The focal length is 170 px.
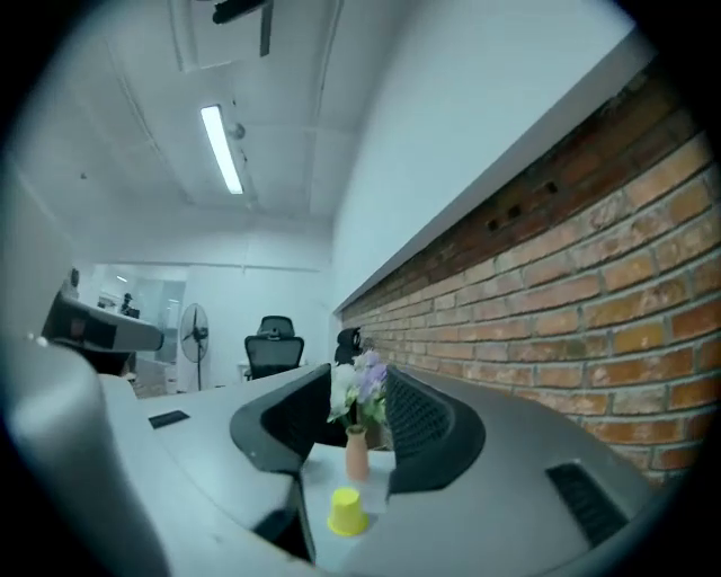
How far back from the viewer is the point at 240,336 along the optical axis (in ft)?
7.067

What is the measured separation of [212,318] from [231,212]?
1.949m

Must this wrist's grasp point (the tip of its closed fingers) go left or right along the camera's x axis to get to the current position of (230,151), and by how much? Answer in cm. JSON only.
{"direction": "left", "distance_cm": 141.2}

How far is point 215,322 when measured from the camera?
2085mm

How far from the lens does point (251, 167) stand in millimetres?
1894

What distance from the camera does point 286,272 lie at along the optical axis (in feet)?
8.671

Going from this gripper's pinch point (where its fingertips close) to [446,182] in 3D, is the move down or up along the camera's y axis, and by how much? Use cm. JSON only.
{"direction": "up", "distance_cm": 34.9}

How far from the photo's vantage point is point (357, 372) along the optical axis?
0.329 metres

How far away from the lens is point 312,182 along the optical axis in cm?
219.2

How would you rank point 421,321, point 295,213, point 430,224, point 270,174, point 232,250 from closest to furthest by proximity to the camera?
point 430,224
point 421,321
point 270,174
point 232,250
point 295,213

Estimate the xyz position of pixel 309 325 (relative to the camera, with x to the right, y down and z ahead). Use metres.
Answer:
(-0.782, 0.613, 2.500)

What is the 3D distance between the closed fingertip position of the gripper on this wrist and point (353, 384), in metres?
0.240

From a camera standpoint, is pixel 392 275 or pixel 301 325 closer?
pixel 392 275

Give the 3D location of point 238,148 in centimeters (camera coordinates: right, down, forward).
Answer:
(-153.3, -171.7, 151.0)

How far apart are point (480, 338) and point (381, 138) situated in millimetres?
1215

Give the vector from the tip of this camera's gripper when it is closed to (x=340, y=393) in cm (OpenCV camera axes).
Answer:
(-3.0, 15.1, 17.9)

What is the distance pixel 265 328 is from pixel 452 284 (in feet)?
4.897

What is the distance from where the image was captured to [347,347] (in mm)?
1275

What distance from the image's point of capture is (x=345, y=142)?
1.632 meters

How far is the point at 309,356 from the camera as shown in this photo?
234.9 centimetres

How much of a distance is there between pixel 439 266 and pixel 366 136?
1365mm

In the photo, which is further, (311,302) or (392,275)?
(311,302)

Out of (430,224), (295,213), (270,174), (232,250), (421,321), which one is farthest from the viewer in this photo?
(295,213)

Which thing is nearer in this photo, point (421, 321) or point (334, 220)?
point (421, 321)

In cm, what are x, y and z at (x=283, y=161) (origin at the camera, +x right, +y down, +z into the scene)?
(-105.4, -168.5, 191.1)

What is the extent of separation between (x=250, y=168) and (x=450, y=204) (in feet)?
9.063

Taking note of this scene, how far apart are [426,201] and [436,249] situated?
8.72 inches
